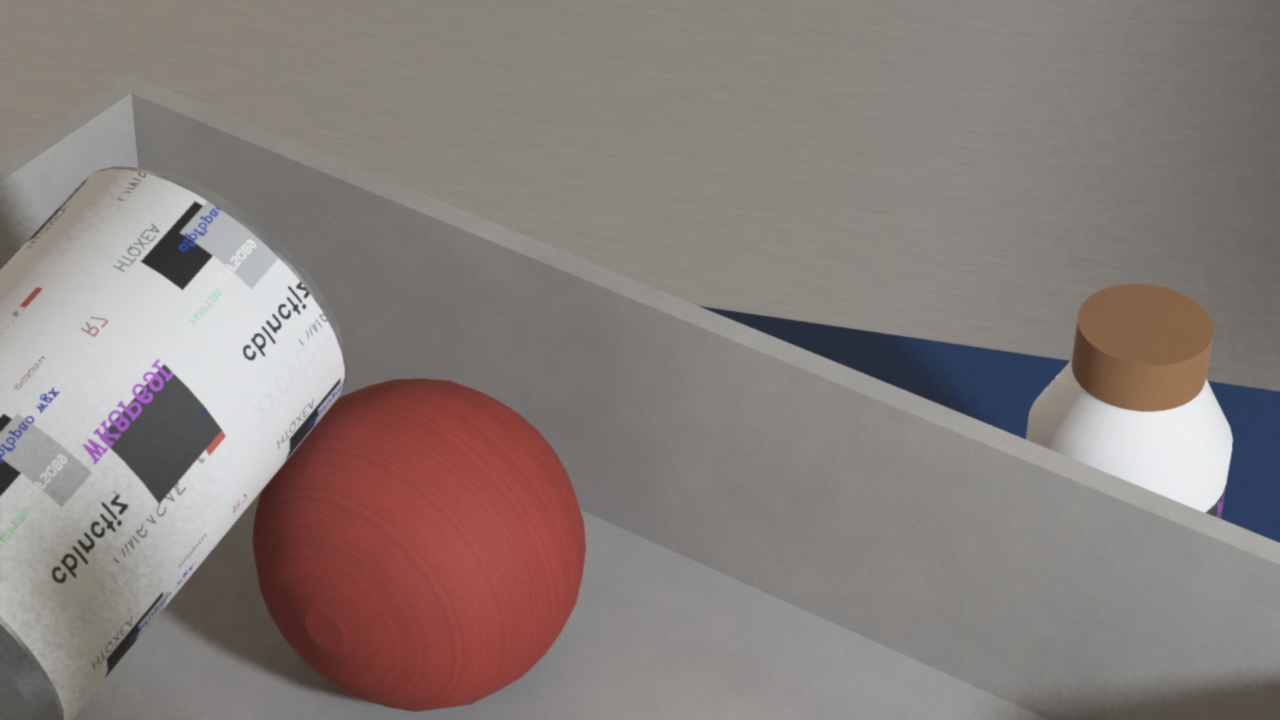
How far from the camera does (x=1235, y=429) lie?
829 mm

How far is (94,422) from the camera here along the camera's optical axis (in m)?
0.646

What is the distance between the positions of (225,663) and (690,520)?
0.387 feet

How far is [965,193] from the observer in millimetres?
2048

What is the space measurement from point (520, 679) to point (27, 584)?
15.0 cm

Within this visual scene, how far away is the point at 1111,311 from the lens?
0.703 metres

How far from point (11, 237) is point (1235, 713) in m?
0.321

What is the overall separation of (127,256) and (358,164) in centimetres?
140.3

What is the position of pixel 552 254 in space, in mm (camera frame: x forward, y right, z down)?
(757, -21, -25)

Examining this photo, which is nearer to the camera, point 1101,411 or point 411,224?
point 1101,411

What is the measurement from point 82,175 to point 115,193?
130 millimetres

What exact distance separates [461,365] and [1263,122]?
141.7cm

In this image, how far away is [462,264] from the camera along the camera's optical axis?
2.531ft

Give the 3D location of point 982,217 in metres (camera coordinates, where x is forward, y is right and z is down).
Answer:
(2.027, 0.220, -0.091)

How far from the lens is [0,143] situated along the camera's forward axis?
207.4 centimetres

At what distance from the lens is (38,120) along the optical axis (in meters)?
2.096

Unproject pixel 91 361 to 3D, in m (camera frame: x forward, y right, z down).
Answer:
(0.651, -0.113, 0.000)

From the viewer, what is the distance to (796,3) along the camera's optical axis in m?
2.231

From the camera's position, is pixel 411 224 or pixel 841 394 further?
pixel 411 224

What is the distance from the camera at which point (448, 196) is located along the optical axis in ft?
6.676

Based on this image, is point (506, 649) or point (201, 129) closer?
point (506, 649)

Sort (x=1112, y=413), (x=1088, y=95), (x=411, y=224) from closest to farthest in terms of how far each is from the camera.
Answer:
(x=1112, y=413), (x=411, y=224), (x=1088, y=95)

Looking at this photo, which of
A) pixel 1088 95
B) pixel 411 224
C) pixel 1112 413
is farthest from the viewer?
pixel 1088 95
